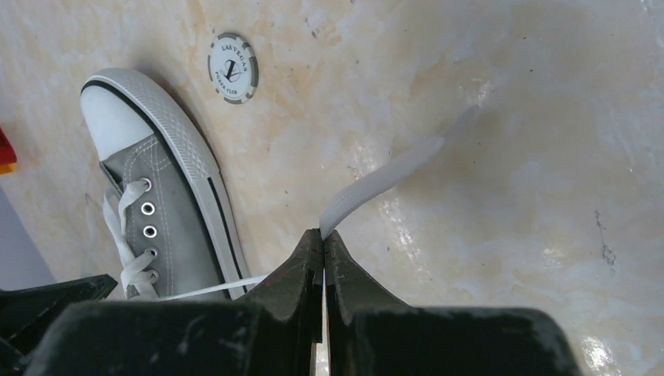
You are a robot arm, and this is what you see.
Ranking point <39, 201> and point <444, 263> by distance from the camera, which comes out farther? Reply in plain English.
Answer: Point <39, 201>.
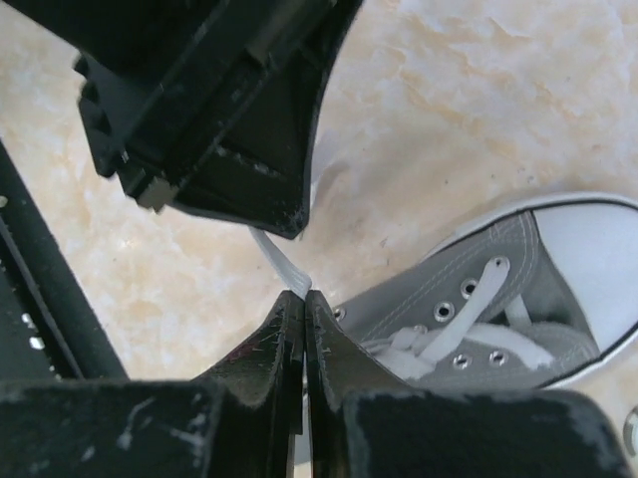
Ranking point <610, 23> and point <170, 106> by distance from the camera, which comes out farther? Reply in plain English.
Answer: Point <610, 23>.
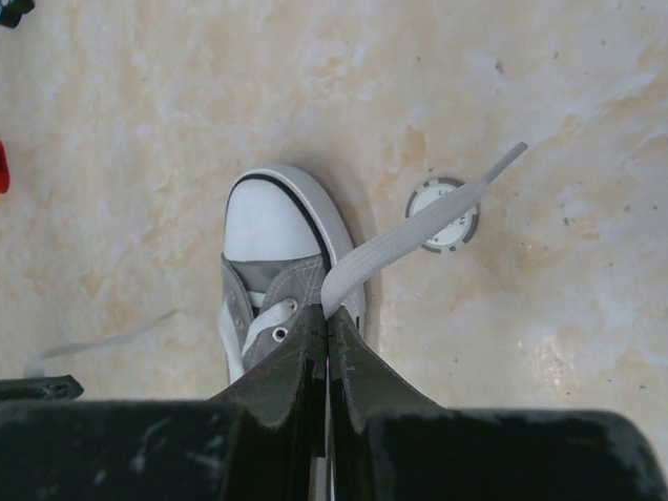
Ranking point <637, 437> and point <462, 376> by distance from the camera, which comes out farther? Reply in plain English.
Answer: Point <462, 376>.
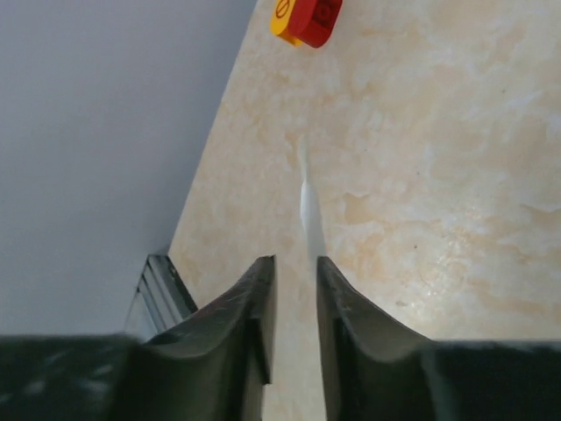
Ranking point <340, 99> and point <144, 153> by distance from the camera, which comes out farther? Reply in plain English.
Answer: Point <144, 153>.
